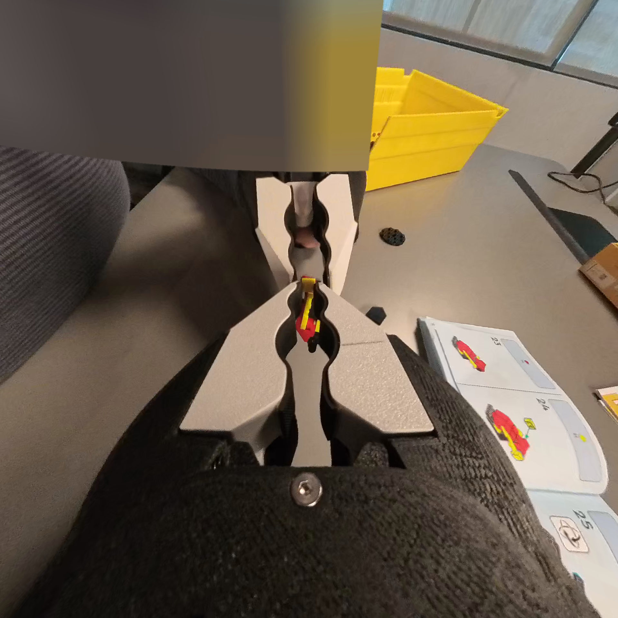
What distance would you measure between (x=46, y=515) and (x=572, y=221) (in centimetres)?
71.1

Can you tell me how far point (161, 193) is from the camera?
0.312 m

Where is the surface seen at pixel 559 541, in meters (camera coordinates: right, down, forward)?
(0.148, 0.138, 0.153)

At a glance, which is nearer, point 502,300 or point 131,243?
point 131,243

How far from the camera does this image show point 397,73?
1.613 ft

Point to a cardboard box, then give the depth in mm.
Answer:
[602,277], 326 mm

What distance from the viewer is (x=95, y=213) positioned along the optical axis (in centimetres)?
20.2

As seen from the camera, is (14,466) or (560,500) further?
(560,500)

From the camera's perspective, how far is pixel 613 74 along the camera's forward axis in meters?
2.089

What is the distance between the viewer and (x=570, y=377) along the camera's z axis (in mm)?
239

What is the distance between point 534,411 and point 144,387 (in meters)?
0.279

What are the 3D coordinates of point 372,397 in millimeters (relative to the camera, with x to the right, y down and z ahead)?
(18, 25, 72)

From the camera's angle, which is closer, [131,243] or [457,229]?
[131,243]

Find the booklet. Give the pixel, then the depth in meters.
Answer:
(501, 384), 0.205 meters

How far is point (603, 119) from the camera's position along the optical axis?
2256mm

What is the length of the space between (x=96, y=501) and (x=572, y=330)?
1.307 feet

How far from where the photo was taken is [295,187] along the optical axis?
0.691 feet

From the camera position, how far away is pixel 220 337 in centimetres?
9.5

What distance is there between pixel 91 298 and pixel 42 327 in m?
0.038
